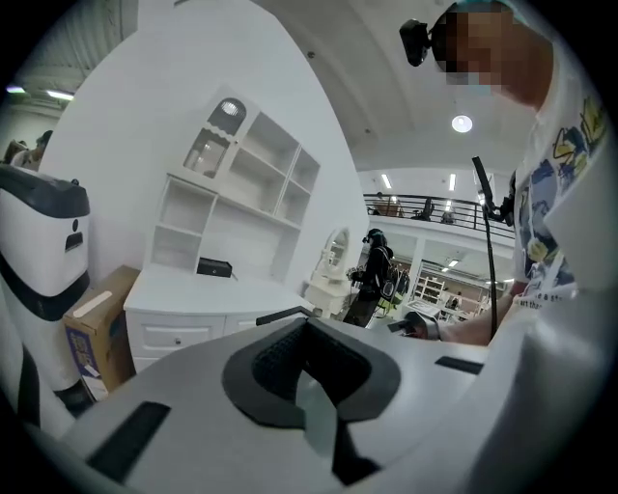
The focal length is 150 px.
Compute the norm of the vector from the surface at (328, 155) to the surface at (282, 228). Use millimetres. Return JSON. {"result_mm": 1045}
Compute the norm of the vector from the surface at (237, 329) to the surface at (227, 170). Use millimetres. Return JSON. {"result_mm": 808}
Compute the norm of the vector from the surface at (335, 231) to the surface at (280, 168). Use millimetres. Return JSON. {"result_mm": 1123}
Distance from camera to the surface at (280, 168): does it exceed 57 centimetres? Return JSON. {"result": true}
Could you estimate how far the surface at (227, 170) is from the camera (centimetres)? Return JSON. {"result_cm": 69.1}
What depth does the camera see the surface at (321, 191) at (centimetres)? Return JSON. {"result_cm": 157.0}
